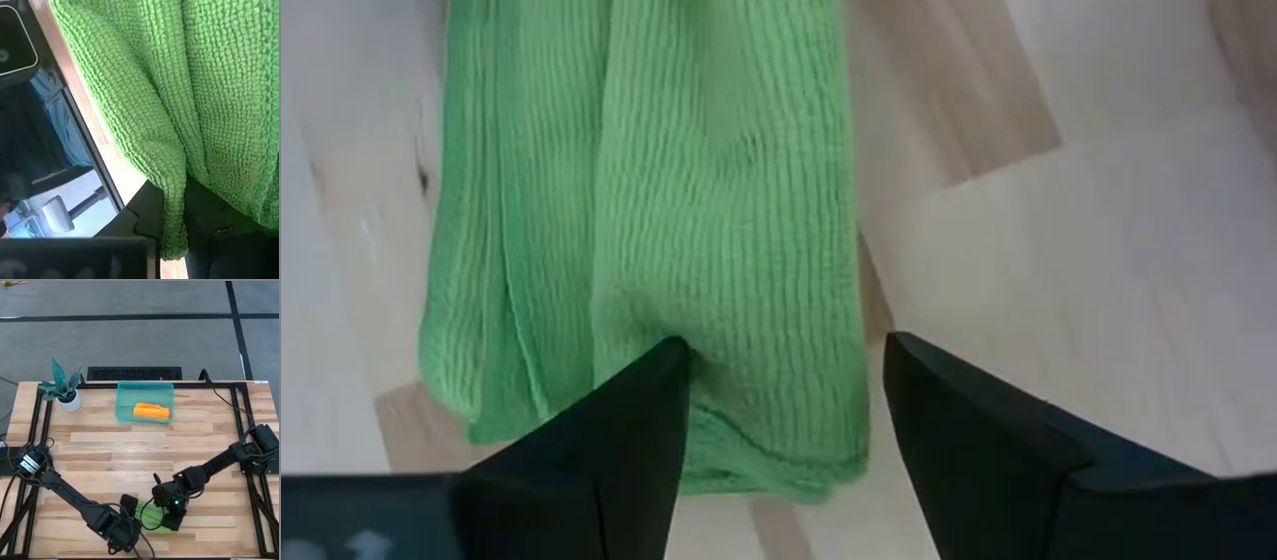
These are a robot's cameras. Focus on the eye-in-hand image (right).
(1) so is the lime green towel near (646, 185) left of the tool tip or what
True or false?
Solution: True
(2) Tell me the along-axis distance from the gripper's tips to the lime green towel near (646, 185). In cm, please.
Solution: Roughly 1.5 cm.
